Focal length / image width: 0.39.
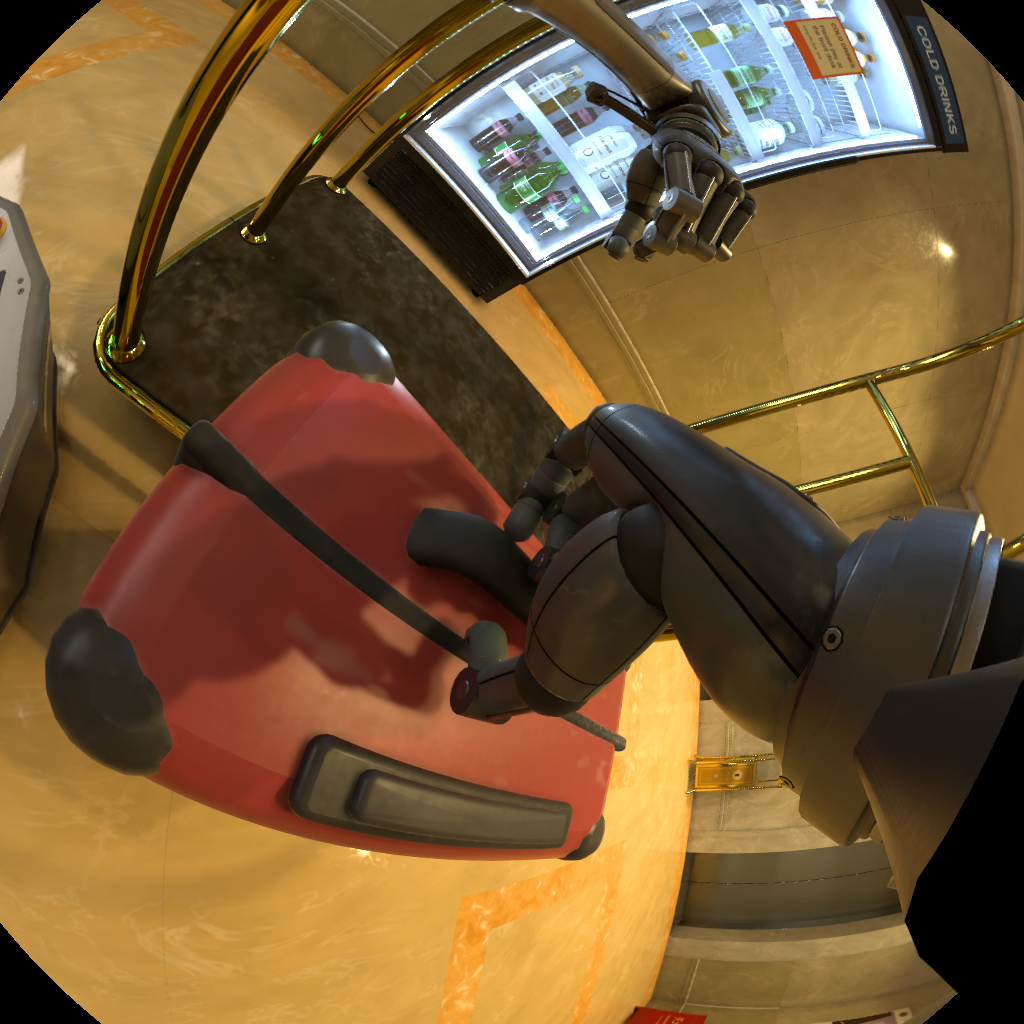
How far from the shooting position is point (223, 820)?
0.359m

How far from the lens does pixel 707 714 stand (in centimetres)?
268.1

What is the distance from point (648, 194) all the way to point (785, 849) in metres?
3.620

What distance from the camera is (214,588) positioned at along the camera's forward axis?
0.314 ft

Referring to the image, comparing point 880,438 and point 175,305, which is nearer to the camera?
point 175,305

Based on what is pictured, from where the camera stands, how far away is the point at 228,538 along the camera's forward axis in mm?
103

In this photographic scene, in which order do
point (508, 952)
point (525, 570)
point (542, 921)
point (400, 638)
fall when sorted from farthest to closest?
point (542, 921) > point (508, 952) > point (525, 570) > point (400, 638)

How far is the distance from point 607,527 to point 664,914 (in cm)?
340.8

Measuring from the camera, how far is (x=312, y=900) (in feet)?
1.298

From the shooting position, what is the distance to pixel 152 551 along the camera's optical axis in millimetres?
83

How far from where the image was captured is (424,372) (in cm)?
69.2

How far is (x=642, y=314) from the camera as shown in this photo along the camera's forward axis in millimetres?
1717

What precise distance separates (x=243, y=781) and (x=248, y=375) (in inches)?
19.21

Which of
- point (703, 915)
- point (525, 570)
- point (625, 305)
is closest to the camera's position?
point (525, 570)

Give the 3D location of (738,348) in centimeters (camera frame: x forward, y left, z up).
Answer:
(173.4, -119.9, 86.5)

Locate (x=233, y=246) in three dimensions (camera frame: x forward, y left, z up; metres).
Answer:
(0.389, 0.413, 0.393)

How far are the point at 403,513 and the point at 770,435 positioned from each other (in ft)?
8.831

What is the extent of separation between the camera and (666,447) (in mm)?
94

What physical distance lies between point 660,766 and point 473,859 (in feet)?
7.399

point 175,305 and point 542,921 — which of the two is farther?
point 542,921

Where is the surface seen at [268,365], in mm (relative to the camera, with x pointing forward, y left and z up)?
(435, 326, 196)

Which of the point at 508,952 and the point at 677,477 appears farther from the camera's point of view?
the point at 508,952

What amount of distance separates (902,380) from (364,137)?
307.1 centimetres
